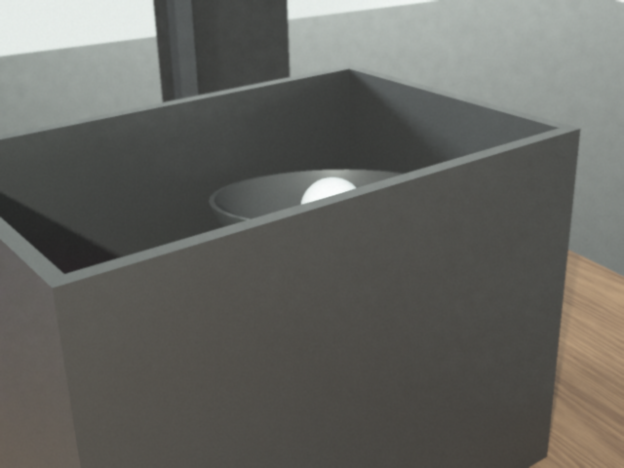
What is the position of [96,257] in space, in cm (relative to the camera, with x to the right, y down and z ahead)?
(-13.3, 1.5, 55.3)

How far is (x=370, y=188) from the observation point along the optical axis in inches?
16.20

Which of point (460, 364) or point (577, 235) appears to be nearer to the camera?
point (460, 364)

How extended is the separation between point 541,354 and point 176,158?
25.5 centimetres

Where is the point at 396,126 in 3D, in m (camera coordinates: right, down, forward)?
(0.057, -0.072, 0.600)

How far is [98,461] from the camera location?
1.195 feet

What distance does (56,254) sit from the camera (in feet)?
1.759

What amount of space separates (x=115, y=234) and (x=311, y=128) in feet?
0.515

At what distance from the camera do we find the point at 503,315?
1.638ft

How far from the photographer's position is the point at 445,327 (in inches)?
18.55

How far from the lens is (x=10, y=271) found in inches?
14.54

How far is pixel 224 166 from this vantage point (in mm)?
589

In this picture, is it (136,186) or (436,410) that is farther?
(136,186)

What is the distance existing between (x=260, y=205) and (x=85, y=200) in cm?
11.0

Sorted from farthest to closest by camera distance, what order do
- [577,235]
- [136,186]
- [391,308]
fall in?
[577,235] → [136,186] → [391,308]

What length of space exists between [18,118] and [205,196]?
3204mm

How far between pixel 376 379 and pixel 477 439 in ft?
0.347

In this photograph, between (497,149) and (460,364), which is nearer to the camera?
(497,149)

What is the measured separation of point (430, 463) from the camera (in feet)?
1.647

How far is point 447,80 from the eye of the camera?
3.957 meters

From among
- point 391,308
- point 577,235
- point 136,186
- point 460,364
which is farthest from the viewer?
point 577,235

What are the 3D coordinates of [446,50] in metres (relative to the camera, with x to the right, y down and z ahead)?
(0.676, -0.927, 4.513)

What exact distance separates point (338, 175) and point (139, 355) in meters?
0.266
